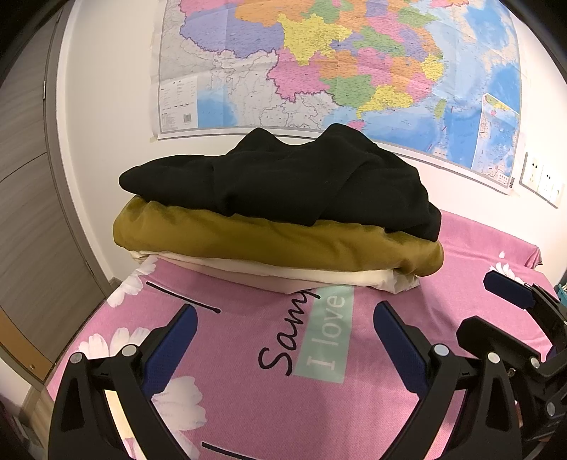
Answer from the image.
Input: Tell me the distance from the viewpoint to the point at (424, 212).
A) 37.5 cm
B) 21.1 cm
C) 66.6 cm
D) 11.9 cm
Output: B
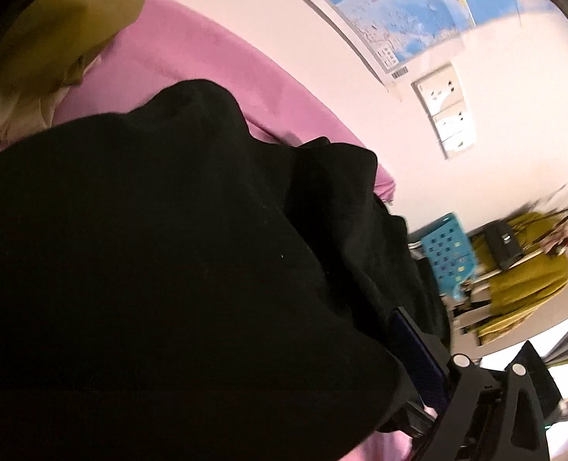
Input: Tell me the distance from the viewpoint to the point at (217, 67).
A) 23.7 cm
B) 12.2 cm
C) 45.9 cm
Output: A
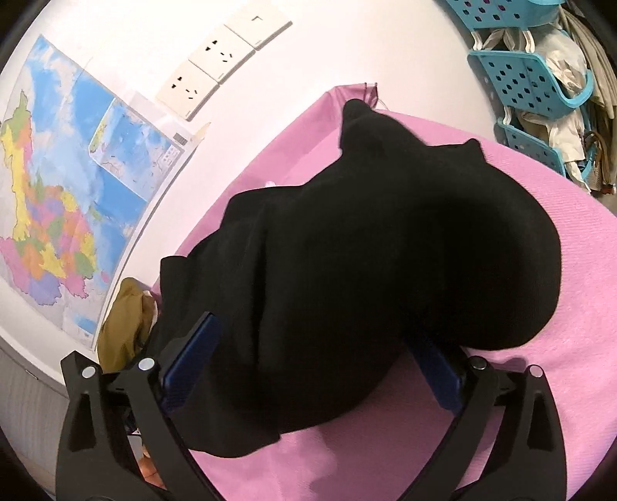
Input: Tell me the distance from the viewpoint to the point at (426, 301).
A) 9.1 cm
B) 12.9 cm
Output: A
